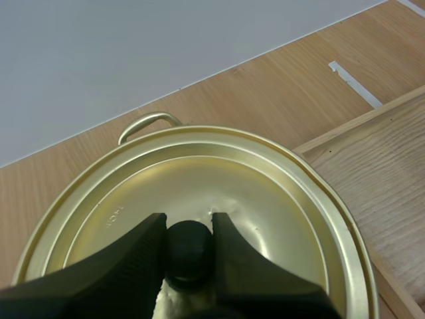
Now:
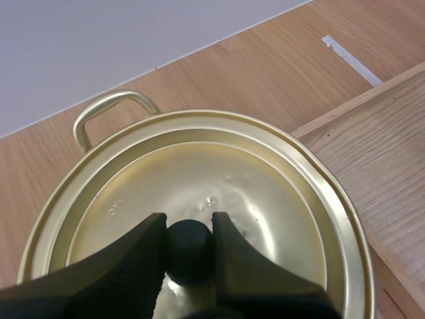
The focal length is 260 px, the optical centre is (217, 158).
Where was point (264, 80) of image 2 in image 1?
[275, 101]
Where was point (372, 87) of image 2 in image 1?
[373, 109]
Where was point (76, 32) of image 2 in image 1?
[112, 56]
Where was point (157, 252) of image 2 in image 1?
on the gripper
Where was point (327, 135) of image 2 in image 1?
[329, 151]
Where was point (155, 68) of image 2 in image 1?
[180, 89]
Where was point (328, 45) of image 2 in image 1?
[334, 70]
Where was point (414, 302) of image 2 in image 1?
[398, 298]
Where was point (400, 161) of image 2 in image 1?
[394, 176]
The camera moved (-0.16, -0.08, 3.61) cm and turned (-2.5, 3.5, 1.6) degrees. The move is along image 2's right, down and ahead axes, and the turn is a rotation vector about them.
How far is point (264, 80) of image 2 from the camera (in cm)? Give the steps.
Match in image 1: (275, 101)
Lens distortion: small
Without the rotation = (275, 101) rotated by (2.5, -3.5, -1.6) degrees = (257, 88)
Parallax in y = 88 - 80 = 8 px, too small to triangulate
Estimated depth: about 27.0 cm
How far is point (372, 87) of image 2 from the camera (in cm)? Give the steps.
Match in image 1: (373, 109)
Lens distortion: small
Without the rotation = (373, 109) rotated by (2.5, -3.5, -1.6) degrees = (352, 95)
Parallax in x = 352 - 372 = -20 px
Pixels from centre = 352 - 217 = 135 px
Depth = (focal length * move right - pixels from centre * move ahead) / parallax = (260 * (-0.16) - 135 * 3.61) / (-20) = (-41.6 - 487.35) / (-20) = -528.95 / (-20) = 26.4 cm
